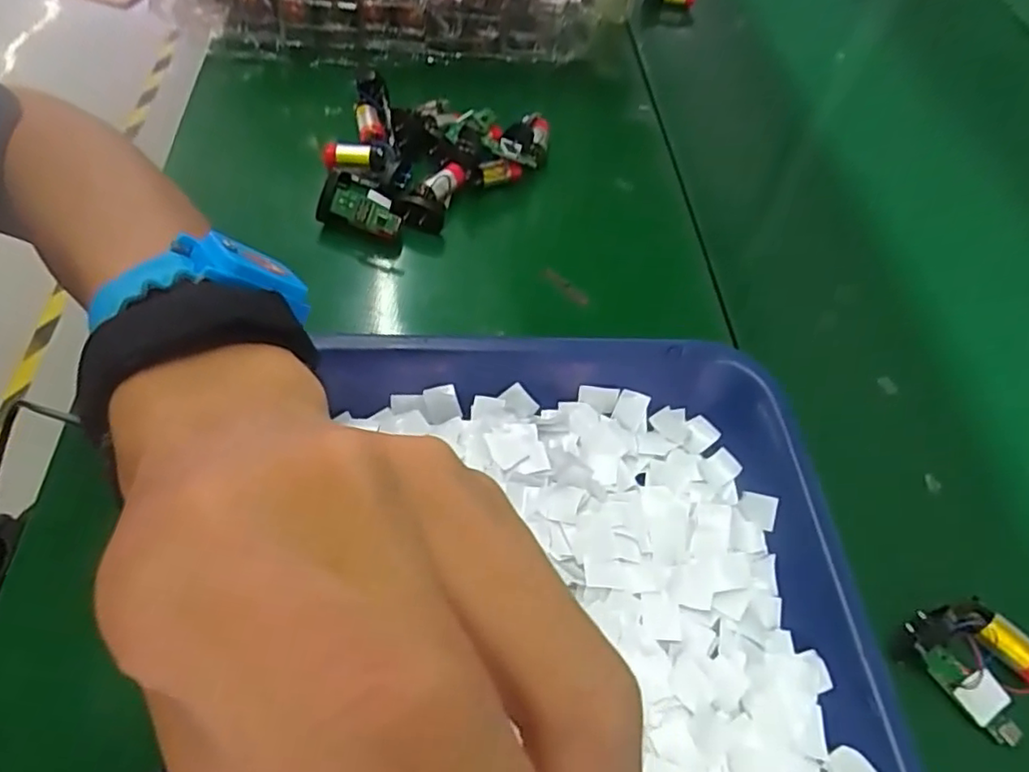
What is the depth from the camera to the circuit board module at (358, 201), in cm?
36.3
